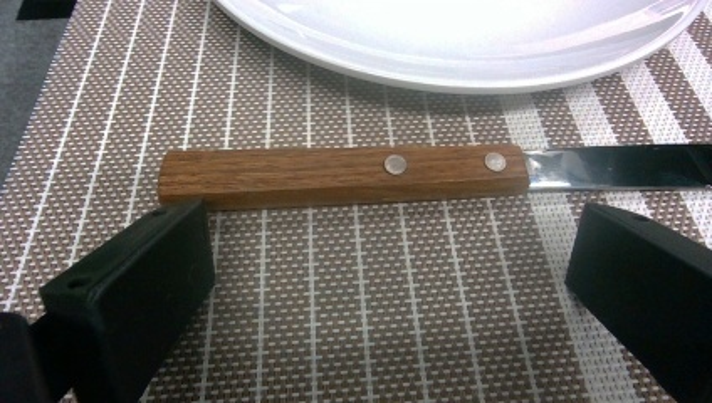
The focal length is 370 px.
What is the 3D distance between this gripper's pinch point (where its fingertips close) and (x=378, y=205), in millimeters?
13

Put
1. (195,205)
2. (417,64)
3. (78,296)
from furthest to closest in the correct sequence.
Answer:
(417,64)
(195,205)
(78,296)

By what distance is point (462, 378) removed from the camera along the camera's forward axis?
0.278 ft

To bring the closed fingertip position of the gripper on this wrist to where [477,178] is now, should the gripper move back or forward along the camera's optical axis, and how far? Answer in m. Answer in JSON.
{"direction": "back", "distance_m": 0.017}

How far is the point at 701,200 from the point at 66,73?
8.05 inches

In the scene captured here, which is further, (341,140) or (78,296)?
(341,140)

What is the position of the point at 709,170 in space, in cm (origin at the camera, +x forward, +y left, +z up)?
(10.6, -10.3, 0.9)

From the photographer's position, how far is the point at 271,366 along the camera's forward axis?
8.5 centimetres

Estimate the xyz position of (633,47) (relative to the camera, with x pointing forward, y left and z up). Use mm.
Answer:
(108, -83, 46)

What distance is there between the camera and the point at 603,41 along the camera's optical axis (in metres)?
0.118

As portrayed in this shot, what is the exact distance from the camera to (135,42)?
0.130 m

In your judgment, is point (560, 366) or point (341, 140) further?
point (341, 140)

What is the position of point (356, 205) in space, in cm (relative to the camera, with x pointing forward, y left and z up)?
(10.3, 0.0, -0.1)

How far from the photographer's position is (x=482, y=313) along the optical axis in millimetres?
91

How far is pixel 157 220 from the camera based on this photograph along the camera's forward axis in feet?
0.237

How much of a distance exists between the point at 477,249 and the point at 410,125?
44 millimetres

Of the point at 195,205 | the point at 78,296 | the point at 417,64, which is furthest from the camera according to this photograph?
the point at 417,64

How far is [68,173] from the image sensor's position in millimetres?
107

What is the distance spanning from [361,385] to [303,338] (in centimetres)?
1.7

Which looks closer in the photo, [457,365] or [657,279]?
[657,279]

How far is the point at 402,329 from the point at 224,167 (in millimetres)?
61

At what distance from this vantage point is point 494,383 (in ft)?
0.277

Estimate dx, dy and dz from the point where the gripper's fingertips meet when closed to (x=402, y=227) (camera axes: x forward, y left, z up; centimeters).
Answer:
(-1.3, -0.3, 0.0)

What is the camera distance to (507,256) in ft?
0.319

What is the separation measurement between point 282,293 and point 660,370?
78 millimetres

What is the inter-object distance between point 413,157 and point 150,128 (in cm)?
8.2

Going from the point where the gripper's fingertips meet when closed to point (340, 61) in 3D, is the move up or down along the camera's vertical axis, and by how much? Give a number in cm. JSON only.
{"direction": "up", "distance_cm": 4.7}
